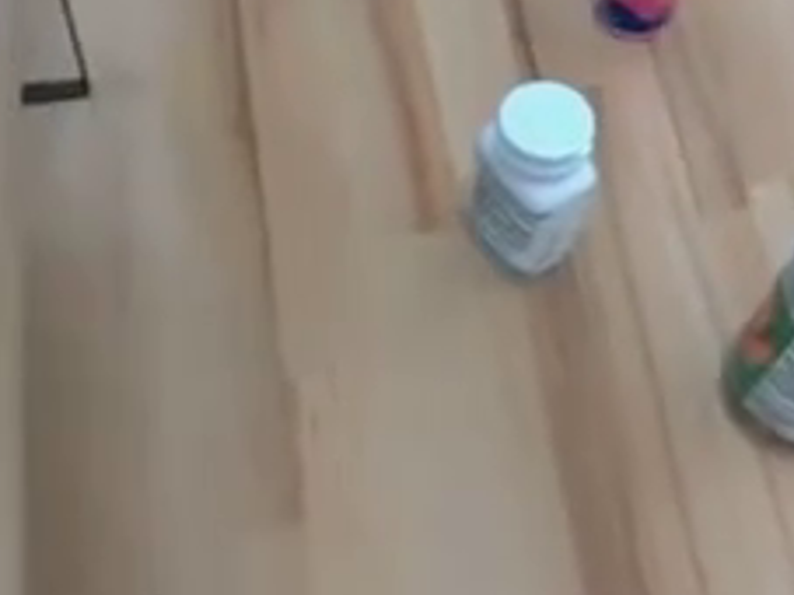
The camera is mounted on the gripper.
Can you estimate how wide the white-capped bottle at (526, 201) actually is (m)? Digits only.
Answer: 0.050
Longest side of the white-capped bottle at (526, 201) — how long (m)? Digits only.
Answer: 0.088
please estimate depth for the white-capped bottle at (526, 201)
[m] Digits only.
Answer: 0.480
